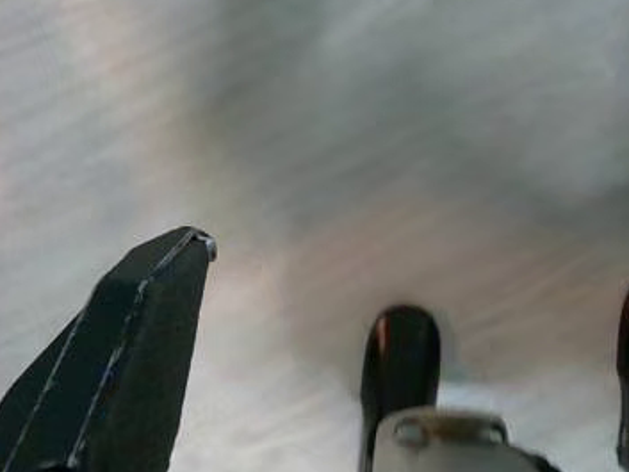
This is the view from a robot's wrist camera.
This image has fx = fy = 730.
* **estimated depth of the floor at (341,56):** 650 mm
* **estimated depth of point (66,203):** 675 mm
* **estimated depth of point (70,383):** 77 mm
* **estimated depth of point (32,282):** 680 mm
